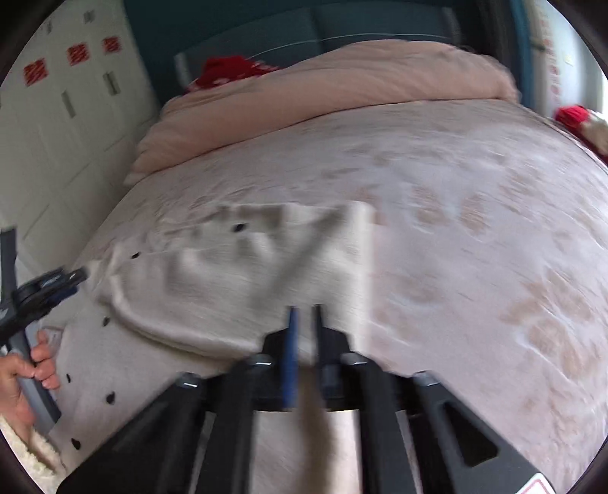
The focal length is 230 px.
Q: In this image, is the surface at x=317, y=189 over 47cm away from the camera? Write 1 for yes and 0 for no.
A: 0
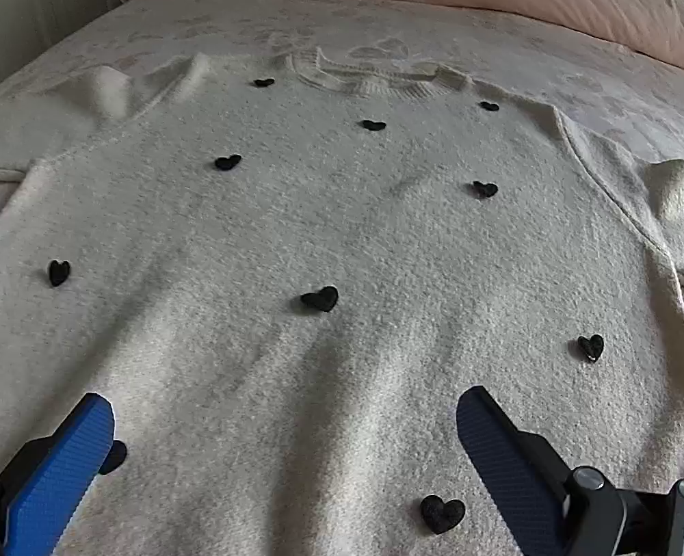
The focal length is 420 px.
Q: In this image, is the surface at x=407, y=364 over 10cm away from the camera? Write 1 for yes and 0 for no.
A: 1
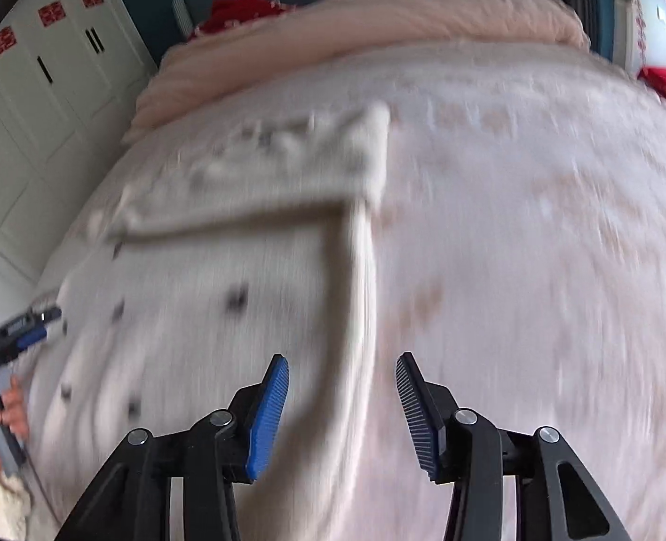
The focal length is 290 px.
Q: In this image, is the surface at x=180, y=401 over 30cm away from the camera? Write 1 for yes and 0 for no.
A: 0
